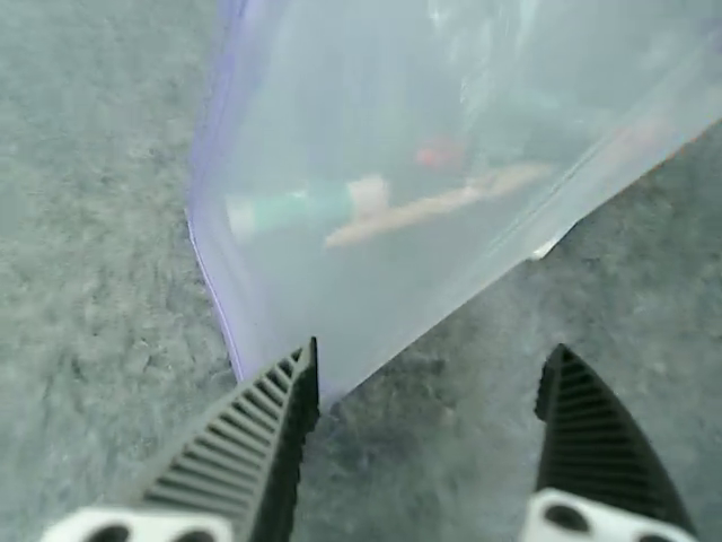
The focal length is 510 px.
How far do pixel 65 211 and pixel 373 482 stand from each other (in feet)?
0.66

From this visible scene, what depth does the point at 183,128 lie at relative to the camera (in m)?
0.29

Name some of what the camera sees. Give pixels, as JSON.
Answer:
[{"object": "orange stick", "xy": [441, 202]}]

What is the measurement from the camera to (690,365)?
0.25 m

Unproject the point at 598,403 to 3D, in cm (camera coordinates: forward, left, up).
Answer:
(8.1, -3.8, -2.1)

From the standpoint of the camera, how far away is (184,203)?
0.27m

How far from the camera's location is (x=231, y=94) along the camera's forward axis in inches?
11.89

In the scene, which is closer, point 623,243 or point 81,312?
point 81,312

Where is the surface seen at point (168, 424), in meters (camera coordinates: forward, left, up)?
(0.215, 0.080, -0.064)

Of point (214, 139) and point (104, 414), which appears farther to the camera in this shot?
point (214, 139)

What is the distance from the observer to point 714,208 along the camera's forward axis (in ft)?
0.98

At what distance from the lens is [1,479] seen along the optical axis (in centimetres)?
19.9

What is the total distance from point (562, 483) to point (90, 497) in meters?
0.20

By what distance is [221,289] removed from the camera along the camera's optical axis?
231mm

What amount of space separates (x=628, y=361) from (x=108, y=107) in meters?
0.31

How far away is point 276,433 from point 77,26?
0.35 m

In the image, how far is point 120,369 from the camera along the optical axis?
8.80 inches
